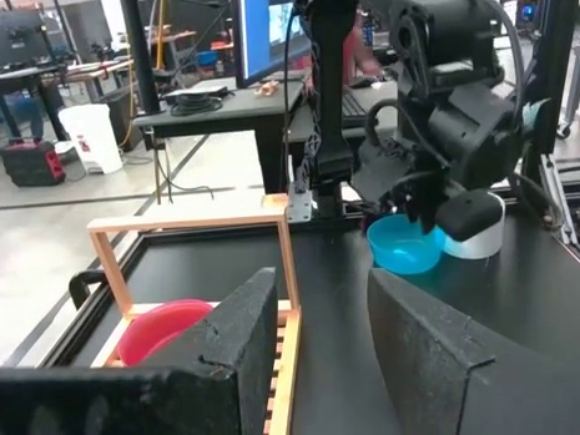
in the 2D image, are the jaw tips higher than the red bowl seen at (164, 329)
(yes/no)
Yes.
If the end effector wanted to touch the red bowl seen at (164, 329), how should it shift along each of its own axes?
Left 16.0 cm / down 24.1 cm / forward 31.3 cm.
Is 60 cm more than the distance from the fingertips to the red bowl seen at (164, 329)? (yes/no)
Yes.
